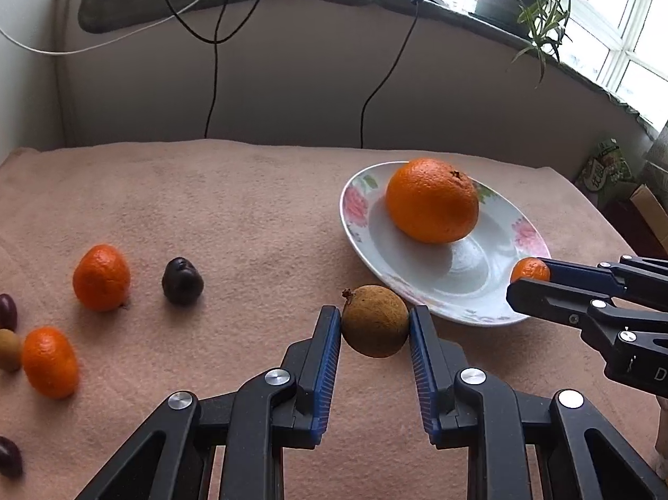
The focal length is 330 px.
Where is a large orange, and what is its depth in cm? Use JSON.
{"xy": [433, 201], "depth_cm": 22.4}
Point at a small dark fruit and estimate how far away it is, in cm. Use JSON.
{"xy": [183, 284], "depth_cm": 15.9}
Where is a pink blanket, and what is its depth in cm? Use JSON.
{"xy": [253, 215], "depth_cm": 23.6}
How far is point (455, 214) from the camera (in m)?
0.227
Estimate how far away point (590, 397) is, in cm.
17.7
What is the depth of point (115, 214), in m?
0.193
